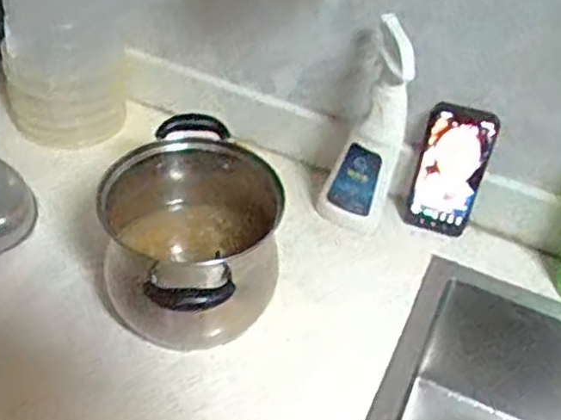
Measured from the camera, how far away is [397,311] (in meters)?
0.787

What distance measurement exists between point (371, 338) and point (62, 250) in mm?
377

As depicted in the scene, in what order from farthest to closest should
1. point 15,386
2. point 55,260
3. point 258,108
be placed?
point 258,108, point 55,260, point 15,386

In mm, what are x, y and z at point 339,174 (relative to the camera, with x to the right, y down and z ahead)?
(74, -45, 859)

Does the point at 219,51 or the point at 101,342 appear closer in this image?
the point at 101,342

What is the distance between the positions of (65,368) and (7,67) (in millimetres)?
437

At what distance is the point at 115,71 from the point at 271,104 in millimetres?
224

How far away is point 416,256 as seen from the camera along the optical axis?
0.861m

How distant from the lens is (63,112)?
95.8 cm

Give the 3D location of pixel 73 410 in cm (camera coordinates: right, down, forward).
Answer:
(-20.4, 19.7, 66.2)

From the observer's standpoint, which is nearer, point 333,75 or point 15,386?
point 15,386

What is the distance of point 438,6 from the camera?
81.4 centimetres

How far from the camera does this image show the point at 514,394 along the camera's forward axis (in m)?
0.932

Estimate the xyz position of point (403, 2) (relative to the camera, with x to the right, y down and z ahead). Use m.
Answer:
(0.144, -0.244, 0.805)

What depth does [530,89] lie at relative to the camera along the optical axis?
0.855 meters

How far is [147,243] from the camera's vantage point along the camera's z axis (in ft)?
2.630

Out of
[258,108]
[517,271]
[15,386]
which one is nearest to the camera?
[15,386]

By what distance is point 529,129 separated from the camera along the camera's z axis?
2.880ft

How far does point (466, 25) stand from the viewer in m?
0.867

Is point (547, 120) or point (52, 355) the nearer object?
point (52, 355)

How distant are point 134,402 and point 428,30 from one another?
557 millimetres

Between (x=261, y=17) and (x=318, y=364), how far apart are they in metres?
0.441

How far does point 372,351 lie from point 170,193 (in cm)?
28.6
